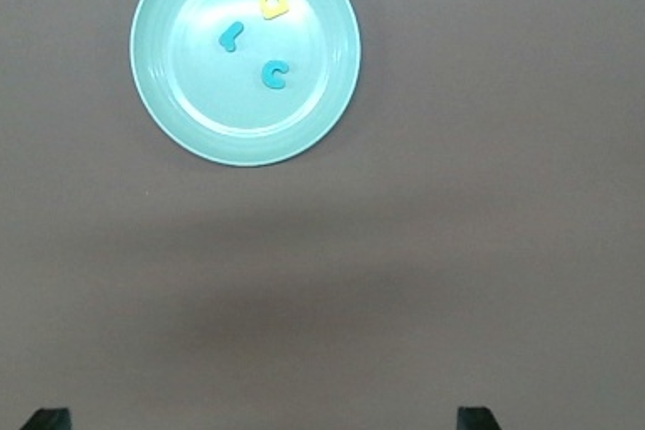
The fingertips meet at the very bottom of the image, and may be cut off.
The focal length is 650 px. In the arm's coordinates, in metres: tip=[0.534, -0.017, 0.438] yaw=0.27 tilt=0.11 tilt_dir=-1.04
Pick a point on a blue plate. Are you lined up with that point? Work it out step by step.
Blue plate: pixel (244, 79)
Where the gripper would land: (282, 153)
Error right in the image ≈ -0.033 m
Error up in the image ≈ 0.065 m
Image right, in the arm's axes = (cos(yaw), sin(yaw)) = (cos(0.27), sin(0.27)) = (0.964, 0.267)
Image up, in the arm's axes = (-sin(yaw), cos(yaw)) = (-0.267, 0.964)
Move = error right * image right + error up * image up = -0.033 * (0.964, 0.267) + 0.065 * (-0.267, 0.964) = (-0.049, 0.054) m
New position = tip + move = (0.534, -0.017) + (-0.049, 0.054) = (0.485, 0.037) m
Length of the move = sqrt((-0.049)^2 + 0.054^2) = 0.073 m
Lined up (within 0.02 m)? 0.073 >= 0.02, so no
